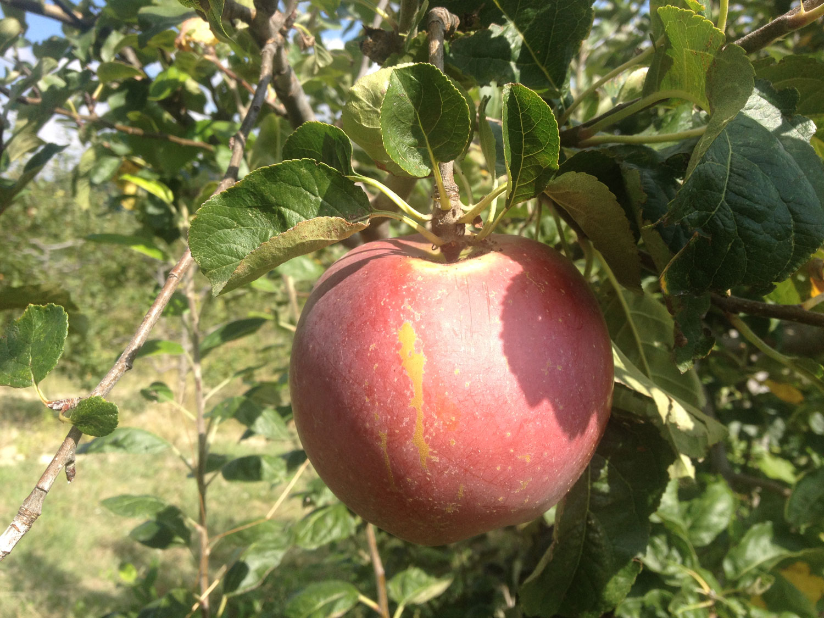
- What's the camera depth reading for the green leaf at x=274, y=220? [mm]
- 190 millimeters.
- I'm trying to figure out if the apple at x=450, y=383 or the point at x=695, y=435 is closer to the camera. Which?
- The apple at x=450, y=383.
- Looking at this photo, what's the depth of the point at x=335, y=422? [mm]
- 192 millimeters.
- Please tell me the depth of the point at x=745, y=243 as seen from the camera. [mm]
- 181 millimeters.
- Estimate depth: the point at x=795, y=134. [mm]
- 191 millimeters.
